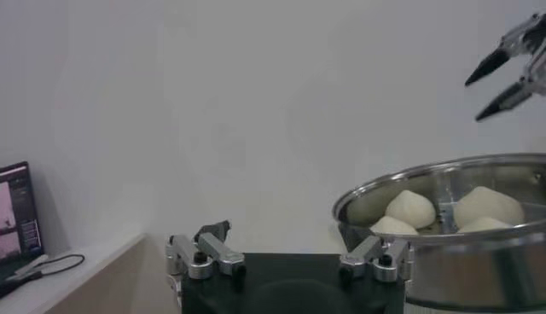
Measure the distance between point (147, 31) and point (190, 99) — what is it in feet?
0.640

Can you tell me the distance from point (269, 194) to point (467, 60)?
0.538m

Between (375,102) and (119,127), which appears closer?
(375,102)

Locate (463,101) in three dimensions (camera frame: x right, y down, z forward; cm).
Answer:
(42.1, -12.7, 61.8)

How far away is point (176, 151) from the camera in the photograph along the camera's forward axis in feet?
2.324

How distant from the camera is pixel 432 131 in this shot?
0.634 metres

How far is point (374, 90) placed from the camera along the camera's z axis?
638 millimetres

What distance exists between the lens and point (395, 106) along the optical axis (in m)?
0.637

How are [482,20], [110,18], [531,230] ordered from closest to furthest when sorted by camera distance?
[531,230] → [482,20] → [110,18]

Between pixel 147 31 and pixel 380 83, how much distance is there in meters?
0.572

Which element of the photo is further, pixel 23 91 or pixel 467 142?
pixel 23 91

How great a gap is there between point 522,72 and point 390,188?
1.390 feet

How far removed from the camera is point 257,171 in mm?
692

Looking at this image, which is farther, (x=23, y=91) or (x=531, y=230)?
(x=23, y=91)

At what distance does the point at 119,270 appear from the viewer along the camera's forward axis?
759 millimetres

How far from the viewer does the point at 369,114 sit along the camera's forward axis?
2.119ft

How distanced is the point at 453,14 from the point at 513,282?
1.905 ft

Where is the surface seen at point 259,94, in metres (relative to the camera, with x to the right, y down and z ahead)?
(-0.035, -0.152, 0.670)

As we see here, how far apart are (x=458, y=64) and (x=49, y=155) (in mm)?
1034

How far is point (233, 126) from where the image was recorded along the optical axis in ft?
2.251

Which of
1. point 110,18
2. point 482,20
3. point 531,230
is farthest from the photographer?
point 110,18

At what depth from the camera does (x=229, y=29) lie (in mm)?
662

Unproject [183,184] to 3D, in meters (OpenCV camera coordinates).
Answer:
(-0.231, 0.067, 0.716)
